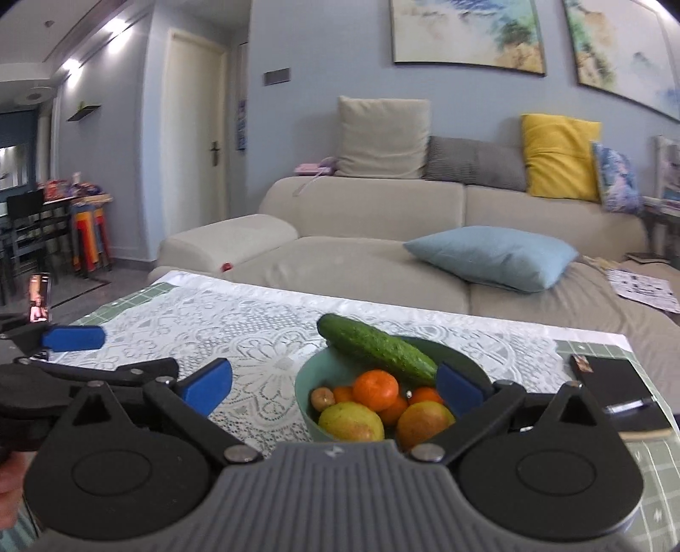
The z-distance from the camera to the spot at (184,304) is 0.68 m.
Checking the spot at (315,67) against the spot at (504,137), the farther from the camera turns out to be the spot at (315,67).
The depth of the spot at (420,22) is 1.17 m.
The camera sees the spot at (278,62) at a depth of 1.51 m.
